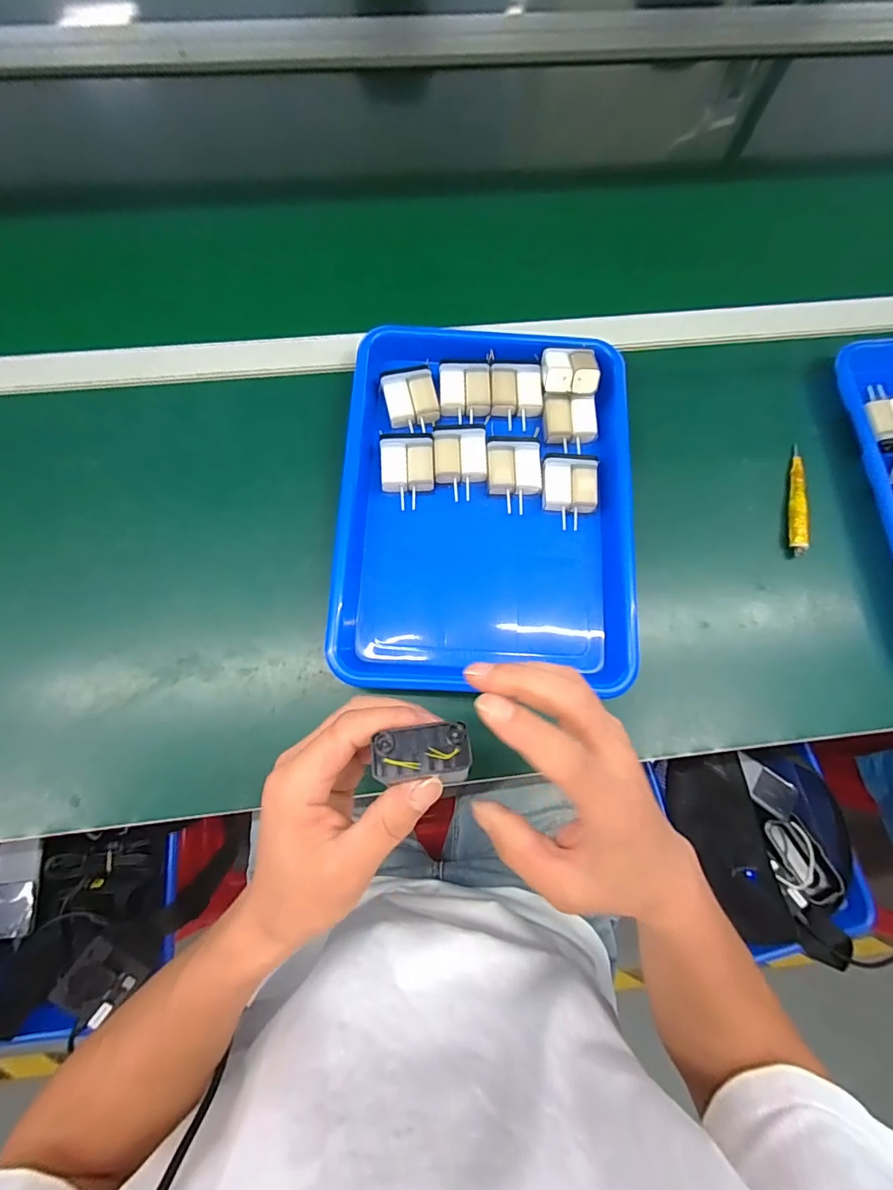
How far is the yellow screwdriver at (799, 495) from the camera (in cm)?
44.9
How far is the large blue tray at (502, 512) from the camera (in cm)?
41.7
